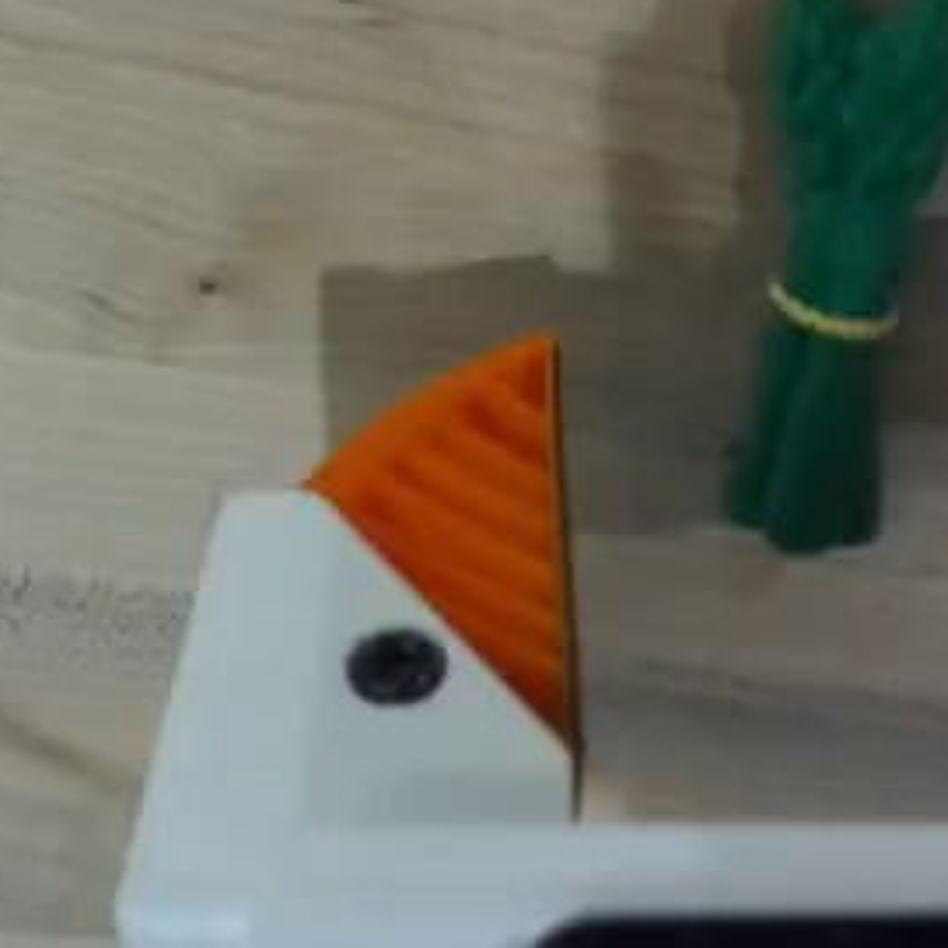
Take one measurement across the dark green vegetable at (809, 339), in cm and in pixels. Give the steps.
Physical size ~ 6.8 cm
Edges: (765, 537), (887, 2)
Apparent size = sqrt((887 - 765)**2 + (537 - 2)**2) = 549 px
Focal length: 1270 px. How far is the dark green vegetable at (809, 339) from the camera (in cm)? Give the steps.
Depth = focal length * physical size / apparent size = 1270 * 6.8 / 549 = 15.7 cm
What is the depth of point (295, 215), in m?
0.159
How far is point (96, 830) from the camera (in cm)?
20.6
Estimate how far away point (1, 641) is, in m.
0.190
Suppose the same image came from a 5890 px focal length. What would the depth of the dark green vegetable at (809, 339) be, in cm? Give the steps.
Depth = focal length * physical size / apparent size = 5890 * 6.8 / 549 = 73.0 cm
